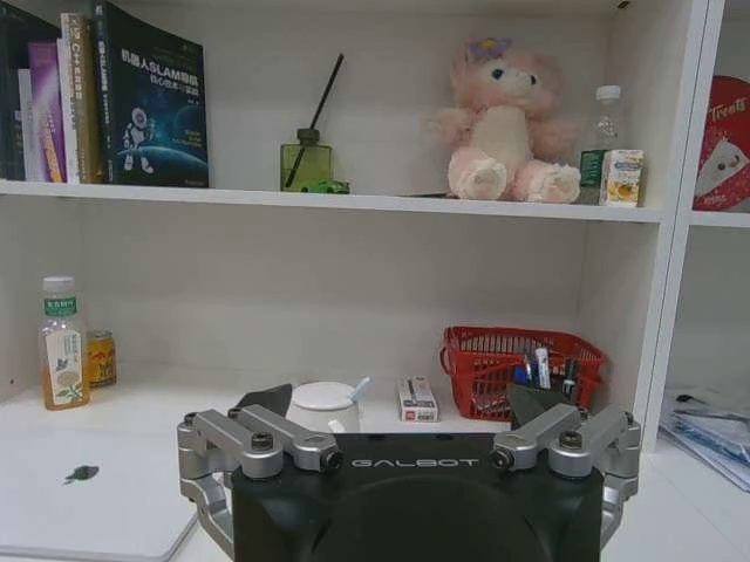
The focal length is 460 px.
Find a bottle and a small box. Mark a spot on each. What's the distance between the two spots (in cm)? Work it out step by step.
Bottle: pixel (63, 330), depth ≈ 69.2 cm
Small box: pixel (417, 404), depth ≈ 73.5 cm
Offset in the image plane ≈ 55.2 cm
Depth offset = 73.5 − 69.2 = 4.3 cm
Total distance = √(offset in the image plane² + depth offset²) = √(55.2² + 4.3²) = 55.4 cm
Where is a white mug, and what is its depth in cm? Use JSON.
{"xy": [321, 406], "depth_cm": 54.1}
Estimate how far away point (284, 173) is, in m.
0.810
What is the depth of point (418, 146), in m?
0.830
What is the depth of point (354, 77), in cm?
81.5
